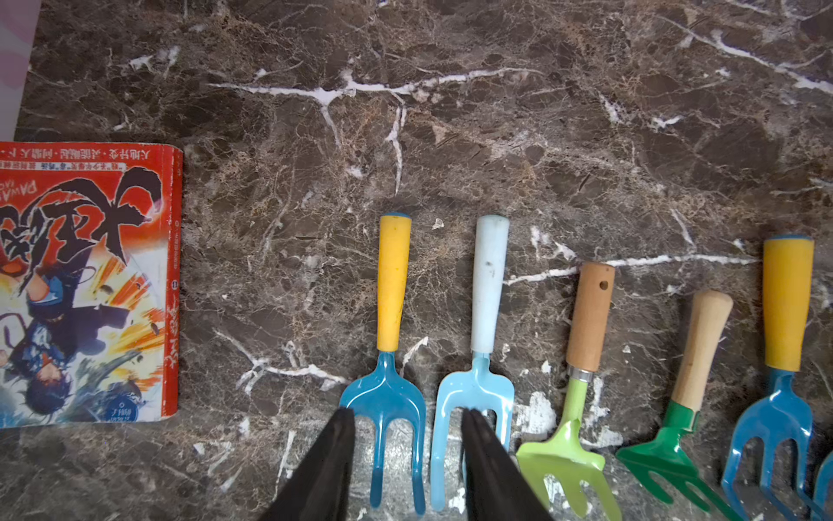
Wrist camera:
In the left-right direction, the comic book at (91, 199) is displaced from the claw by 0.248m to the left.
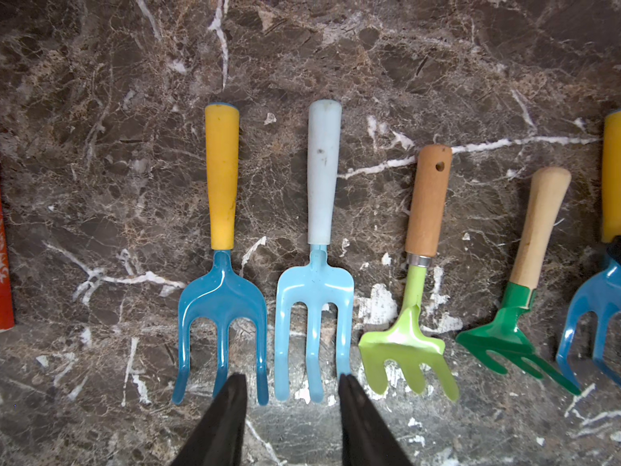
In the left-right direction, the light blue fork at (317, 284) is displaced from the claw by 0.021m to the right.
